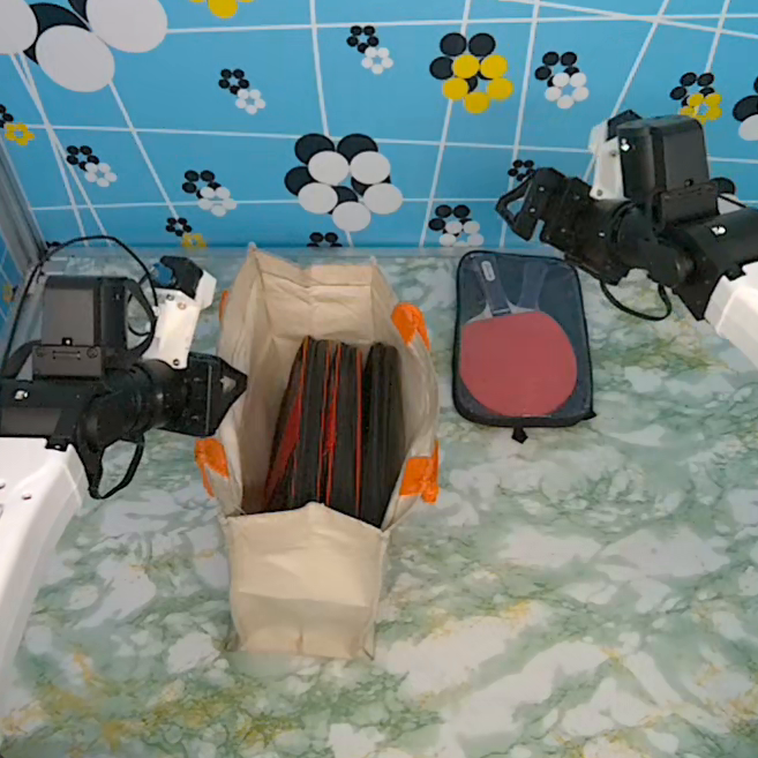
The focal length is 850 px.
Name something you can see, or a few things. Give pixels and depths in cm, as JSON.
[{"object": "ping pong set case one", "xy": [520, 360], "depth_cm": 108.0}, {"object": "ping pong set case three", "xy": [342, 364], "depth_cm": 90.1}]
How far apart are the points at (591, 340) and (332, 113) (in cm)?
44.8
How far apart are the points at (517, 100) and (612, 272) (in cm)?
37.2
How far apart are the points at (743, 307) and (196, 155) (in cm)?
78.7
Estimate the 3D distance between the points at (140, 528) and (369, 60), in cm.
61.8
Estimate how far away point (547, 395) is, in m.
1.048
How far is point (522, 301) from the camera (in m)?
1.147
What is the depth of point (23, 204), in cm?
119.8
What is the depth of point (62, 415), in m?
0.547
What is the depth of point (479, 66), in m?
1.040
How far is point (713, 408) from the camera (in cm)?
106.3
